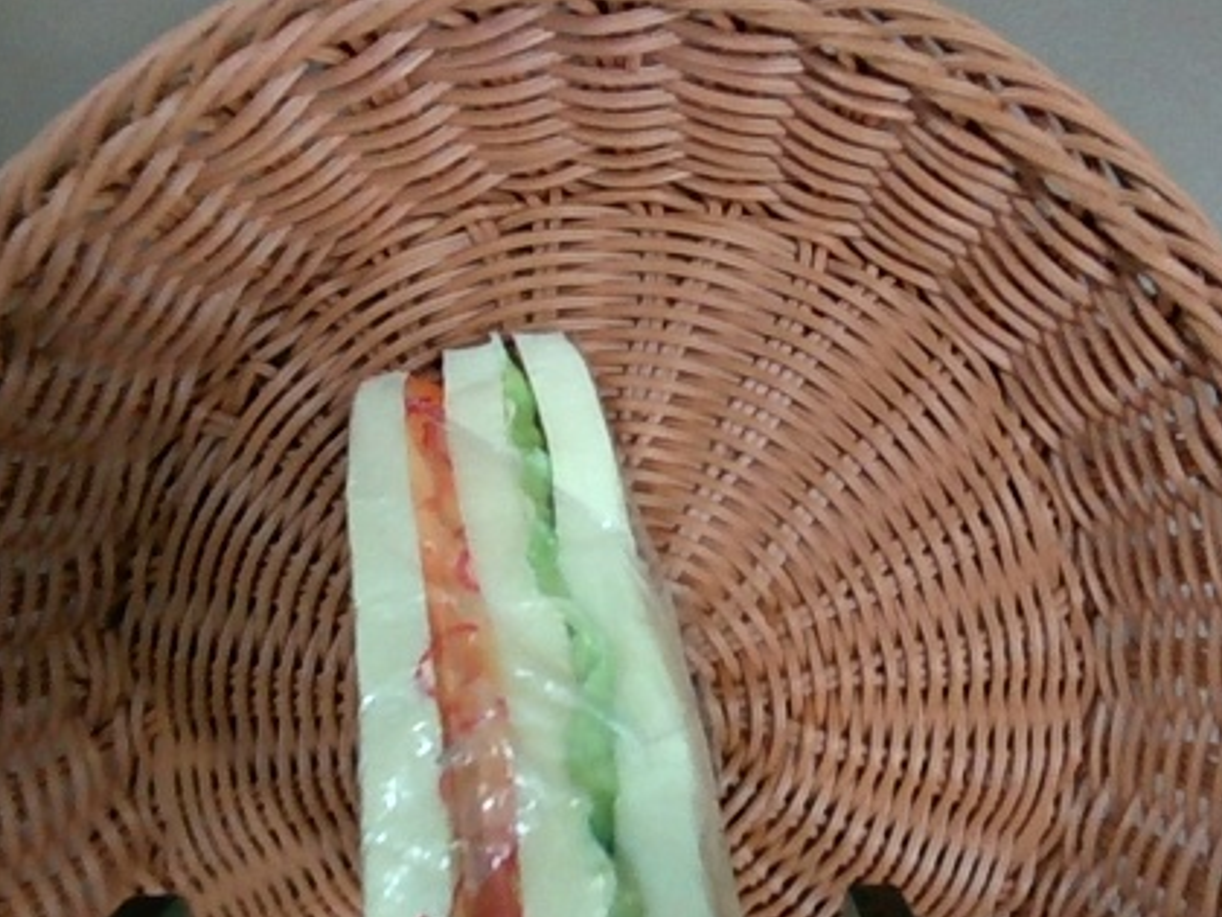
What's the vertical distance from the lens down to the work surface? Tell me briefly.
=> It's 0.260 meters up.
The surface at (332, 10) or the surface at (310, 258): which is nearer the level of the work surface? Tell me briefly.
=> It's the surface at (310, 258).
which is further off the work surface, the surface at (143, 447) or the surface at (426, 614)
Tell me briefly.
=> It's the surface at (426, 614).
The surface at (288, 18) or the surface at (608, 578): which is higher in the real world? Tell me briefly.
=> It's the surface at (608, 578).
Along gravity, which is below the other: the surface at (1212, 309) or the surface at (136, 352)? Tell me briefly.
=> It's the surface at (136, 352).
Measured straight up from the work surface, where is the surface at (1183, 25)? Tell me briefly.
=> It's 0.000 meters up.
